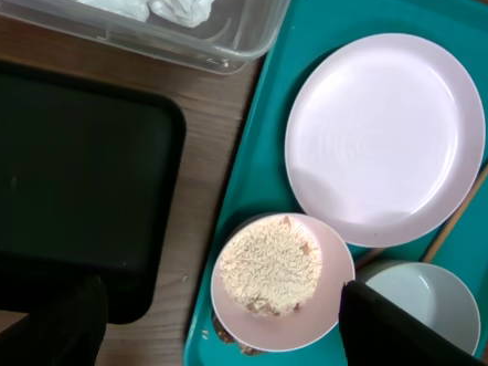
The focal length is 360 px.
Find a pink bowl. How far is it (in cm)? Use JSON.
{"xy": [314, 316], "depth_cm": 31.7}
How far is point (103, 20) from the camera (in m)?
0.196
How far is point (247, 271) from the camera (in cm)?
31.9
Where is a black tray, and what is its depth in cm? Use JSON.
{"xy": [4, 178], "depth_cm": 29.3}
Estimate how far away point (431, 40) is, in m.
0.323
